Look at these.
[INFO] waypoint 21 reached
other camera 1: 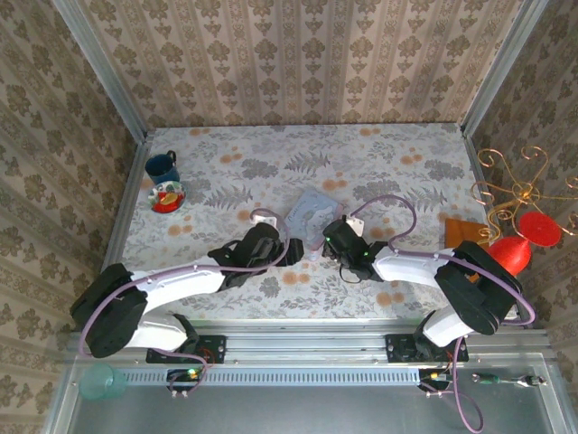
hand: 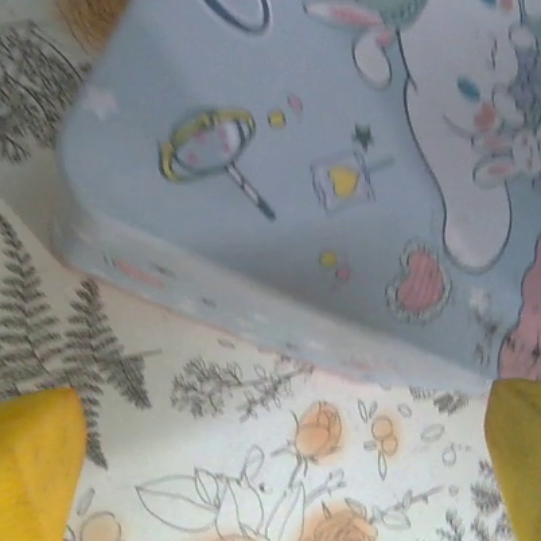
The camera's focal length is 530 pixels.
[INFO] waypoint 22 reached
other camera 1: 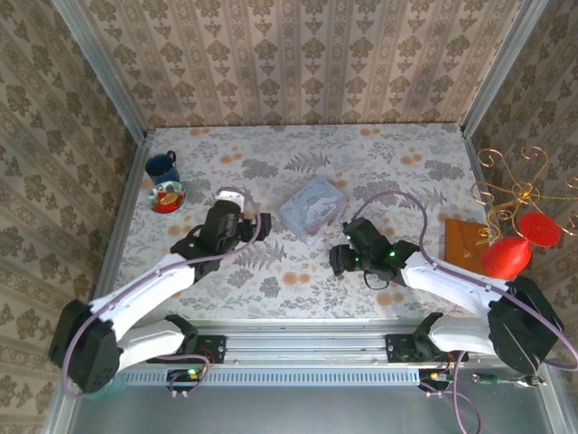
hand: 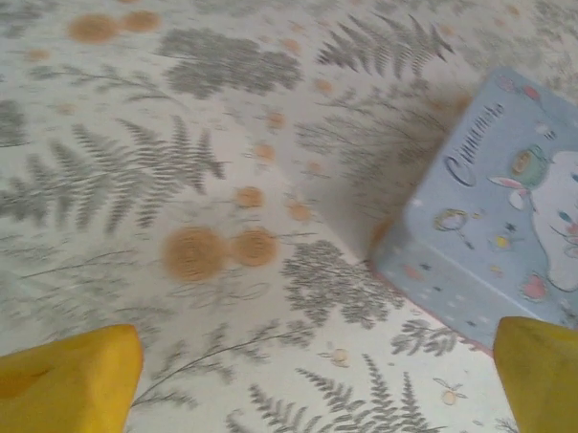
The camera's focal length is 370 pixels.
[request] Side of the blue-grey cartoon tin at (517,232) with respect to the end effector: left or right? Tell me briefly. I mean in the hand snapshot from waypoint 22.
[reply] Right, I think.
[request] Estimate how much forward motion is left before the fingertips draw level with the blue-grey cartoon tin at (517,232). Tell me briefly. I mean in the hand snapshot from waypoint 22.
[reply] About 4 inches along the axis.
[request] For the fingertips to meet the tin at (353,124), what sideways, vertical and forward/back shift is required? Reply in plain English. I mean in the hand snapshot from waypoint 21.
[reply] Approximately 1 inch to the right, 2 inches up and 2 inches forward.
